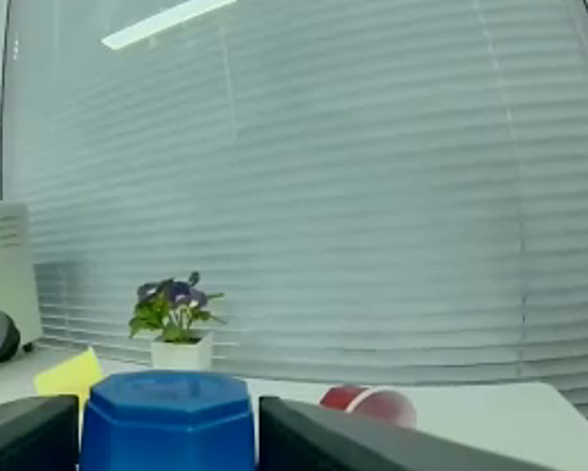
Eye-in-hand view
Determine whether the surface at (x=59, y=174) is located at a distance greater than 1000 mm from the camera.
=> No
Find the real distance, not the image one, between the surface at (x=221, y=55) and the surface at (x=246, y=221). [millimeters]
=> 260
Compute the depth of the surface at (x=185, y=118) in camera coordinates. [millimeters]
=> 493
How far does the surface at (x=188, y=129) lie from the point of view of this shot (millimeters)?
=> 492
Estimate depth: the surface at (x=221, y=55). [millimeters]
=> 482
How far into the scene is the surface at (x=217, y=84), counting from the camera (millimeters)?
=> 484
